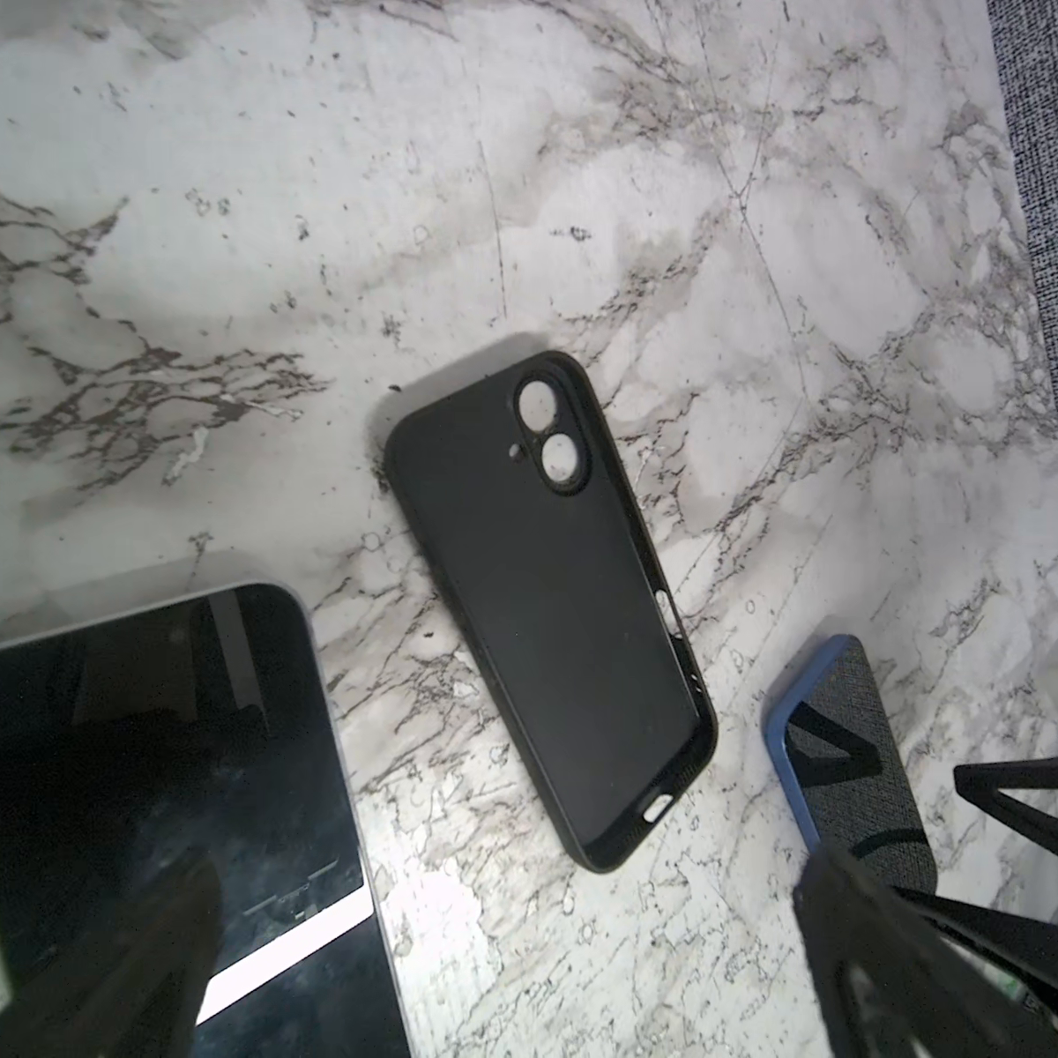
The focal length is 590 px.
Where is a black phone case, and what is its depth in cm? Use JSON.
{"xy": [538, 553], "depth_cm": 19.4}
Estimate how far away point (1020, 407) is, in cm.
41.4
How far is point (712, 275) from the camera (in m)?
0.25
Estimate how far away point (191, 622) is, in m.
0.13
